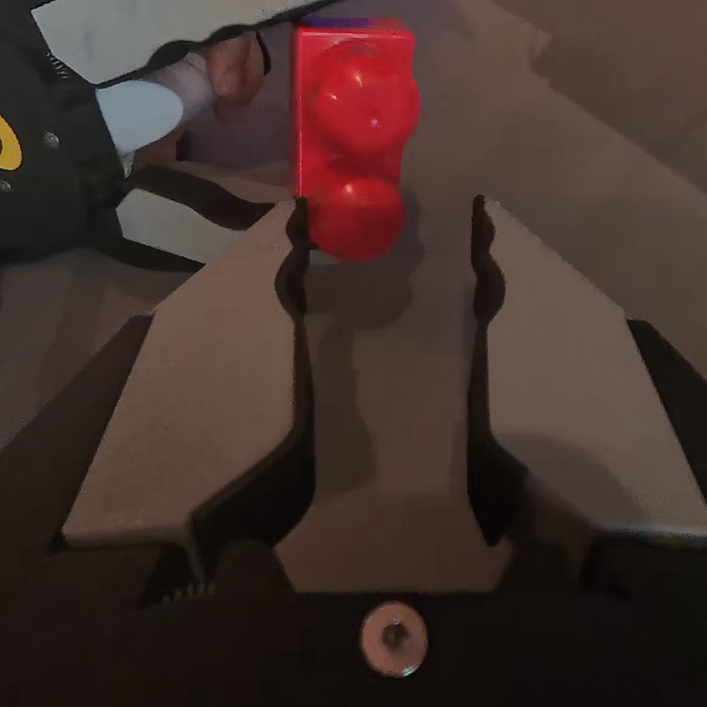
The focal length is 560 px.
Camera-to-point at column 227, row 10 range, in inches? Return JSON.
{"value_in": 5.3}
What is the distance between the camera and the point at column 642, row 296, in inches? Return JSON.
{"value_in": 6.7}
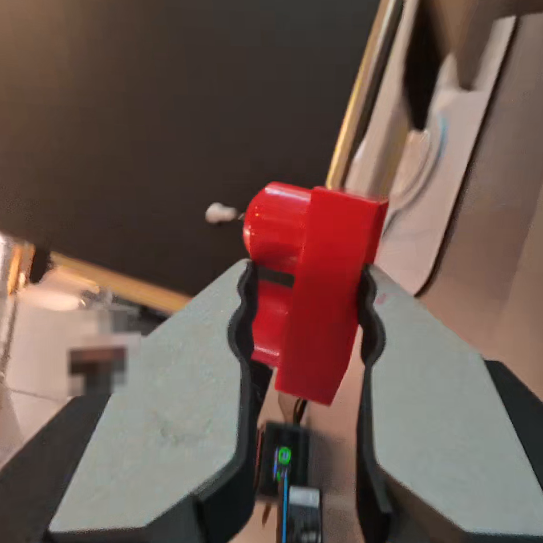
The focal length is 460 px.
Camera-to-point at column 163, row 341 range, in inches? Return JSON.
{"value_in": 3.9}
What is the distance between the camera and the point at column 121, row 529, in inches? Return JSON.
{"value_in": 2.5}
